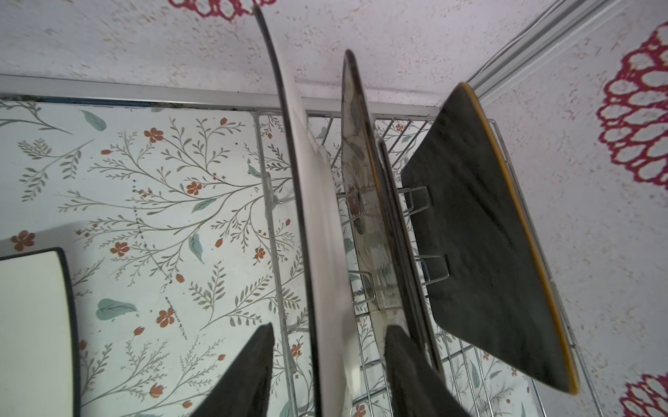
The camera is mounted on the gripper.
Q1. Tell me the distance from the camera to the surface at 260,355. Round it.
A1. ~0.08 metres

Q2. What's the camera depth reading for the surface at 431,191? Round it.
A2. ~0.29 metres

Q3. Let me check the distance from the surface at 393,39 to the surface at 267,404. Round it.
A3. ~0.40 metres

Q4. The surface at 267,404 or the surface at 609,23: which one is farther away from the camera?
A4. the surface at 609,23

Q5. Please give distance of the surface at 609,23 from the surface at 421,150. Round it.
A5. ~0.31 metres

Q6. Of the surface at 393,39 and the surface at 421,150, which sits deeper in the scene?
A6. the surface at 393,39

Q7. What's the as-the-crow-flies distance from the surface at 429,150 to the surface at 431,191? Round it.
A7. ~0.05 metres

